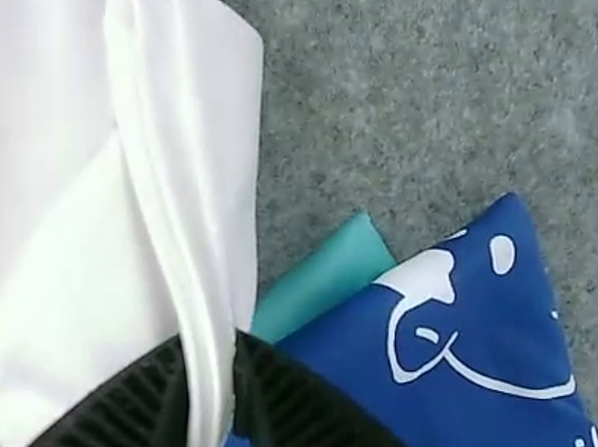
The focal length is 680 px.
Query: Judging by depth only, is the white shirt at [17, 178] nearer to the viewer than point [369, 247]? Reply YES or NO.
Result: YES
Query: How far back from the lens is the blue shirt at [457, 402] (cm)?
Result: 20.5 cm
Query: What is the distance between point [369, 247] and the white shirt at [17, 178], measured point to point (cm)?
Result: 10.0 cm
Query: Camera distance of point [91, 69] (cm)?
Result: 14.6 cm
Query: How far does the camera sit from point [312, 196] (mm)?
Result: 203 mm
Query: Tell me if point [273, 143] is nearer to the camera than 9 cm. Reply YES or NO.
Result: NO
